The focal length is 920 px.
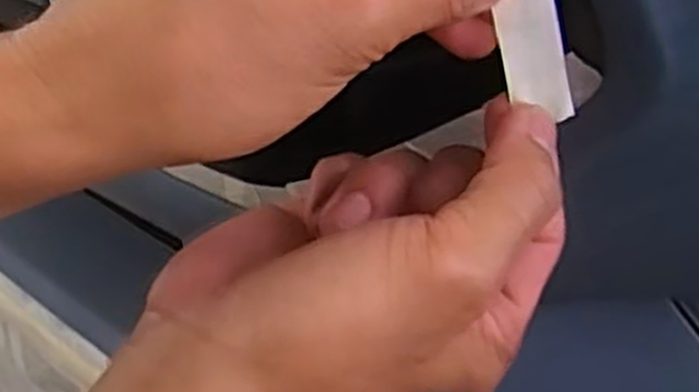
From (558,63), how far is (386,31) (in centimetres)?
7.2

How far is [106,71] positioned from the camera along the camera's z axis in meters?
0.20

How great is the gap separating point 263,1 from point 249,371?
9.0 cm

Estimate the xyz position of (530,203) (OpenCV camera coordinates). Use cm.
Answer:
(4.6, 0.2, 23.9)

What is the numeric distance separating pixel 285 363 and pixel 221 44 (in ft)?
0.26

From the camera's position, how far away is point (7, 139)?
0.20 m

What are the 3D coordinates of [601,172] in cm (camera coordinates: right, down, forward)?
(7.9, -0.8, 29.5)

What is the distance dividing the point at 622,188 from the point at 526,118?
0.06 m

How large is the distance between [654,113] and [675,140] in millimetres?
15

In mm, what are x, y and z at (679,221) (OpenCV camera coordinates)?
(112, 8, 317)

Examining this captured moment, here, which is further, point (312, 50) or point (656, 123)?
point (656, 123)

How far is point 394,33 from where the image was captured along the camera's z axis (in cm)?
21.6

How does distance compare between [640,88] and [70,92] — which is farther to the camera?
[640,88]

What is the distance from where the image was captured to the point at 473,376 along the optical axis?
0.26 m

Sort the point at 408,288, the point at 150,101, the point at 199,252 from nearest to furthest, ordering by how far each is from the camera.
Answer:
the point at 150,101
the point at 408,288
the point at 199,252

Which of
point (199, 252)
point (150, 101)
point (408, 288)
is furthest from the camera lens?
point (199, 252)

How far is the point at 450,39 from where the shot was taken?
10.49 inches

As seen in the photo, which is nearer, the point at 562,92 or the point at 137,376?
the point at 137,376

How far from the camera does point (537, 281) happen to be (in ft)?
0.90

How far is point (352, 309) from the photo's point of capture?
0.736ft

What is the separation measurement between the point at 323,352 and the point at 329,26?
3.09 inches

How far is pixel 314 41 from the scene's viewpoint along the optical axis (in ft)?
0.67

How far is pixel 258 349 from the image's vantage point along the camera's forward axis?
0.23 metres
